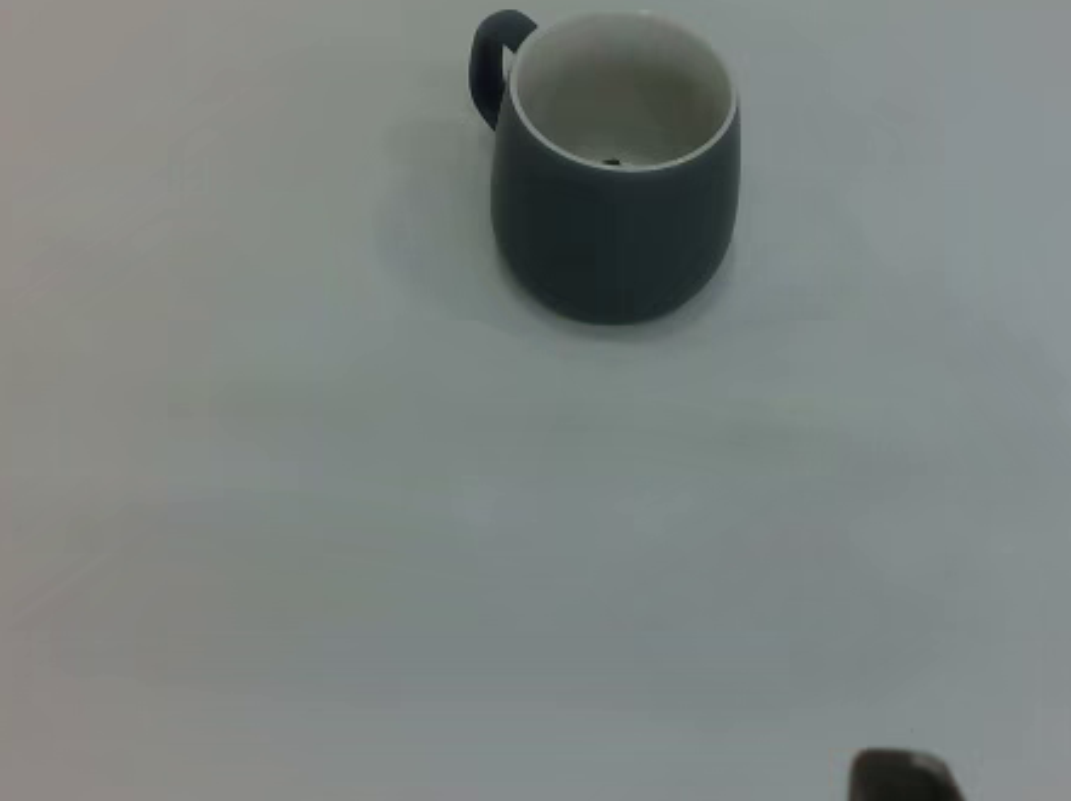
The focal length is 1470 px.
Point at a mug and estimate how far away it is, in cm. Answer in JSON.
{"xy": [615, 108], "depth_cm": 55.6}
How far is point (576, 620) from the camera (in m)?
0.498
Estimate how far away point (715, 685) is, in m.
0.492
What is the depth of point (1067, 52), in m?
0.641
